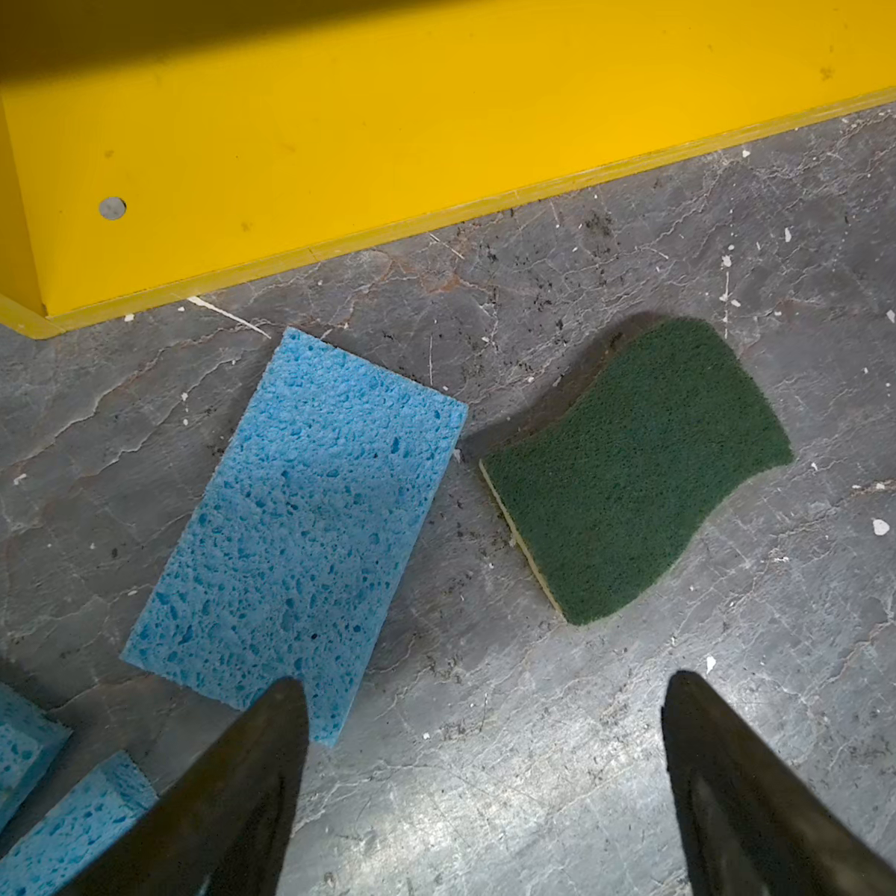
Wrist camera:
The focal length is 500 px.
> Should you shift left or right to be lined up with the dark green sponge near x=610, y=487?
right
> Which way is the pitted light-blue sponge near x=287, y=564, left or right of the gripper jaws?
left
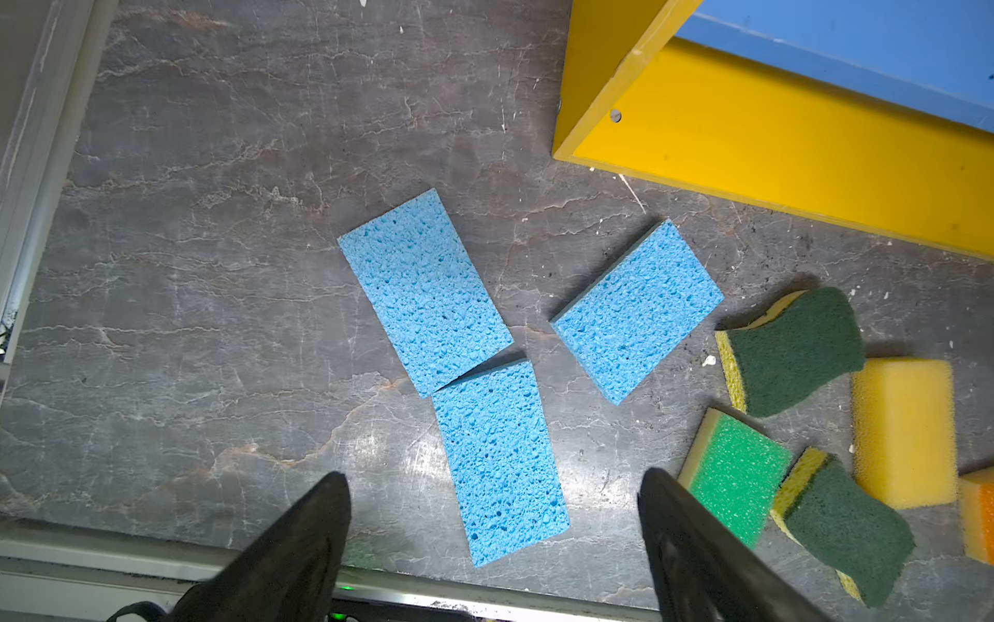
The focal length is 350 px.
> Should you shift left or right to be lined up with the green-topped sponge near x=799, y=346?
right
